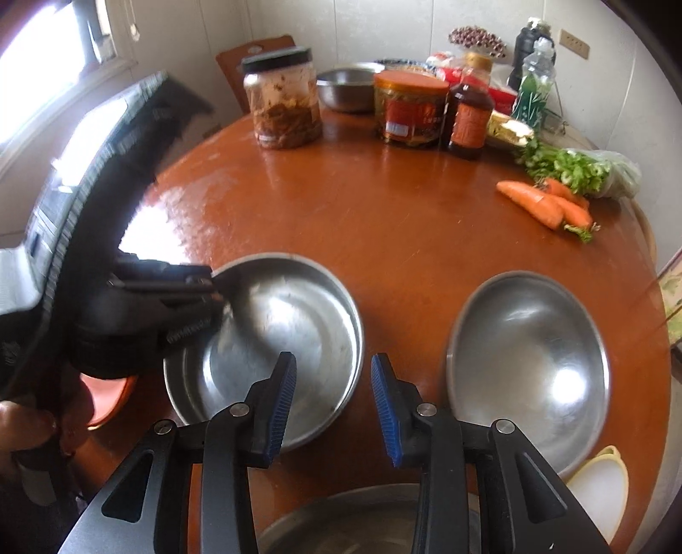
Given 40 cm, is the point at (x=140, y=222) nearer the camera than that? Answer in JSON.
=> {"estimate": true}
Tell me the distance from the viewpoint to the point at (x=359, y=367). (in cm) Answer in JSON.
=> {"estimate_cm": 14.3}
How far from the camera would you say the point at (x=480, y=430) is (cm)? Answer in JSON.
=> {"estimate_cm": 6.4}
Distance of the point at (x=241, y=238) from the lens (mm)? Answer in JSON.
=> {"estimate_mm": 235}
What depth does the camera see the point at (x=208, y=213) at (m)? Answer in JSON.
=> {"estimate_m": 0.259}
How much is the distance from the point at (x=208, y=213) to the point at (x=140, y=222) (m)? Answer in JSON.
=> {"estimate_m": 0.119}
